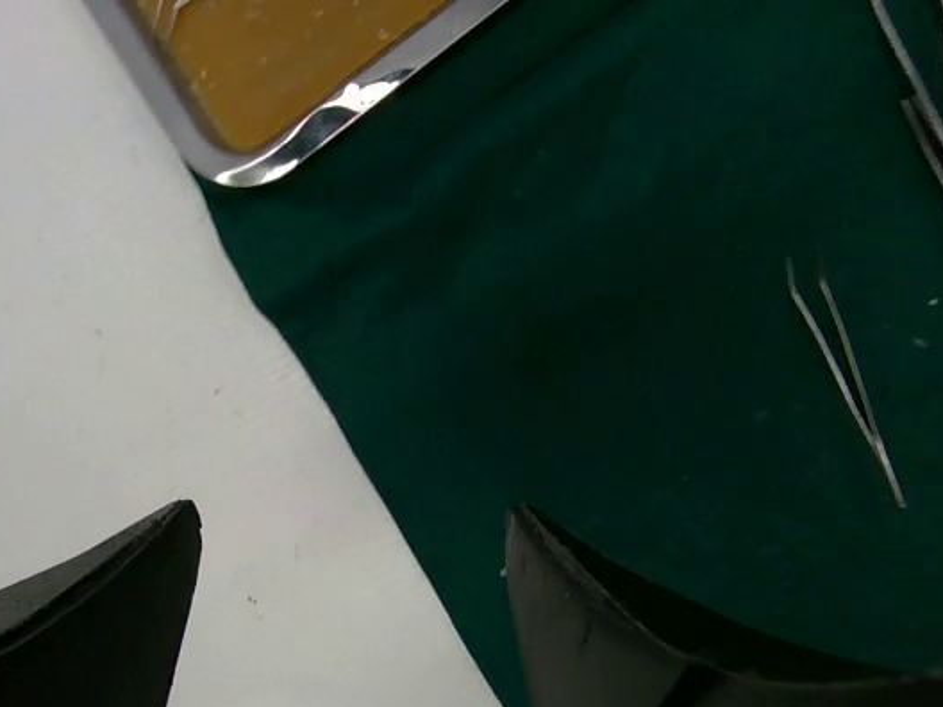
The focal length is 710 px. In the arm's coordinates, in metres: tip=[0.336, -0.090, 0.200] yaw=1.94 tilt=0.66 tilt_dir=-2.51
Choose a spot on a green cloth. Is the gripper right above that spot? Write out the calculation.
Green cloth: pixel (520, 277)
Where the gripper would land: (451, 378)
Error right in the picture: about 0.029 m
Error up in the picture: about 0.045 m
Picture right, in the arm's axes = (cos(yaw), sin(yaw)) = (cos(1.94), sin(1.94)) = (-0.361, 0.933)
Picture up, in the arm's axes = (-sin(yaw), cos(yaw)) = (-0.933, -0.361)
Move = error right * picture right + error up * picture up = 0.029 * (-0.361, 0.933) + 0.045 * (-0.933, -0.361) = (-0.052, 0.011) m
Target = tip + move = (0.336, -0.090) + (-0.052, 0.011) = (0.284, -0.079) m
Length of the move = sqrt((-0.052)^2 + 0.011^2) = 0.053 m
Lined up (within 0.02 m)? 0.053 >= 0.02, so no
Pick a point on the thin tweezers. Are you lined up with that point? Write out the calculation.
Thin tweezers: pixel (863, 411)
Where the gripper would land: (451, 378)
Error right in the picture: about 0.174 m
Error up in the picture: about -0.006 m
Picture right, in the arm's axes = (cos(yaw), sin(yaw)) = (cos(1.94), sin(1.94)) = (-0.361, 0.933)
Picture up, in the arm's axes = (-sin(yaw), cos(yaw)) = (-0.933, -0.361)
Move = error right * picture right + error up * picture up = 0.174 * (-0.361, 0.933) + (-0.006) * (-0.933, -0.361) = (-0.057, 0.165) m
Target = tip + move = (0.336, -0.090) + (-0.057, 0.165) = (0.279, 0.075) m
Length of the move = sqrt((-0.057)^2 + 0.165^2) = 0.175 m
Lined up (within 0.02 m)? 0.175 >= 0.02, so no
